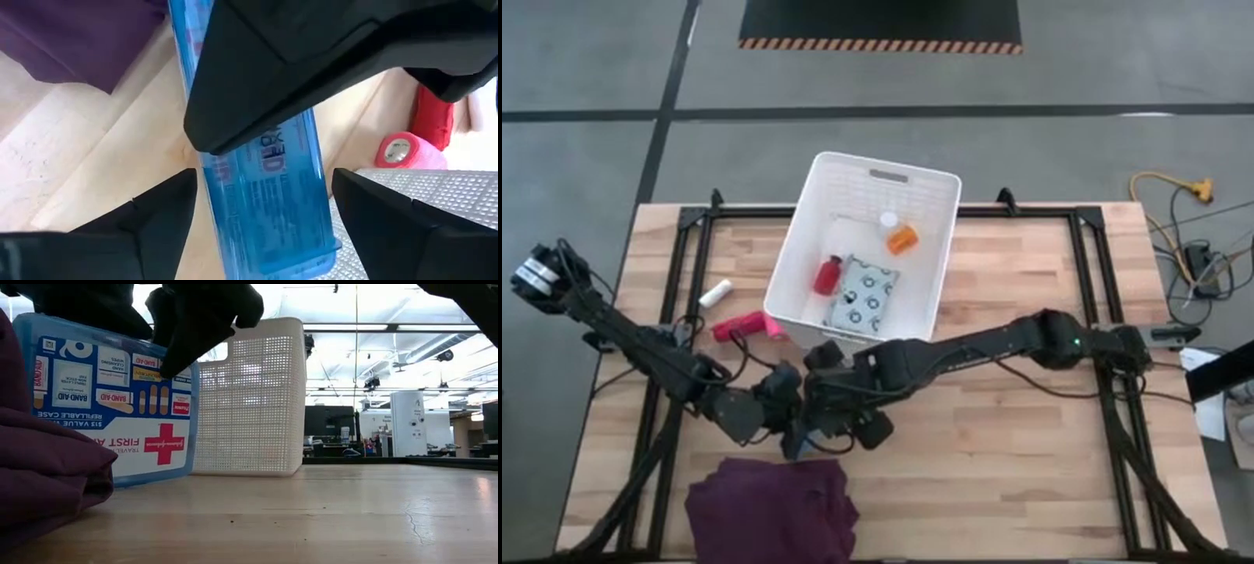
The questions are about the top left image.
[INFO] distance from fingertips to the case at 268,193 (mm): 8
